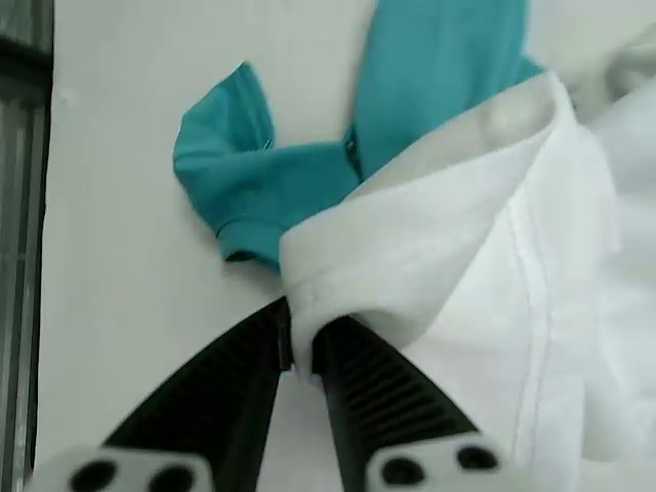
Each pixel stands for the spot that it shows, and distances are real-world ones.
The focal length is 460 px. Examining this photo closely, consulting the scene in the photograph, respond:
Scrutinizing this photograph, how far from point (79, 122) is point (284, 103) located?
0.587ft

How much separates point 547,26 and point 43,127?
0.381 m

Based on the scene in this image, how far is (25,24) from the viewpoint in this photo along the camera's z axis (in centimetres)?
38.4

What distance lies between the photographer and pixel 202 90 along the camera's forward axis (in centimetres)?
31.3

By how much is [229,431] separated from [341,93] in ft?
0.733

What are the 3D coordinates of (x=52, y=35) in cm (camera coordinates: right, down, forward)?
(-22.2, -17.3, 39.3)

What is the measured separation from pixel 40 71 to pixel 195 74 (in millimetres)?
166

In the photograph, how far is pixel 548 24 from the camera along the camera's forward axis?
0.735 ft

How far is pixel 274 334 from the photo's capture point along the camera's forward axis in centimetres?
11.7

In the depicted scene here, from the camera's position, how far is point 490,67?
0.724 feet

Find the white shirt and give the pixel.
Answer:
(461, 267)

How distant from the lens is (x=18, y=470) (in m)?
0.381

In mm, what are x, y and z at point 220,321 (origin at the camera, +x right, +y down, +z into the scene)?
(-59, 50, 288)

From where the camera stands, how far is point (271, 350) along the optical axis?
112 millimetres

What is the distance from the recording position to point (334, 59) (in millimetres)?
274

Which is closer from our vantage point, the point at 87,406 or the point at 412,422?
the point at 412,422

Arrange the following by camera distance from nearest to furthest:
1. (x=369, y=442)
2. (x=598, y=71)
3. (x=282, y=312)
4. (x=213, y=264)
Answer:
(x=369, y=442), (x=282, y=312), (x=598, y=71), (x=213, y=264)

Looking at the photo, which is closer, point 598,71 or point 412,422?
point 412,422
